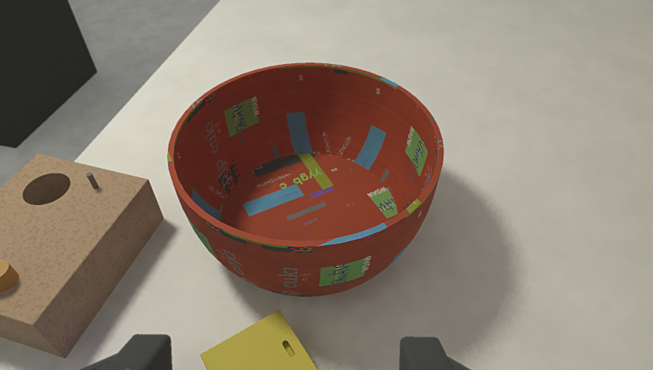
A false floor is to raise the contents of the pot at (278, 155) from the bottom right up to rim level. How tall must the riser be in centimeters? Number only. 8.8
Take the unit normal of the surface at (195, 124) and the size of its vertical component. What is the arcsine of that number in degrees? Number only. 1
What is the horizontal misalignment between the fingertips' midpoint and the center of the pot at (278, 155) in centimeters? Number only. 21.0
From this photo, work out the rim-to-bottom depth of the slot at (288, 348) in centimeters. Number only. 0.5
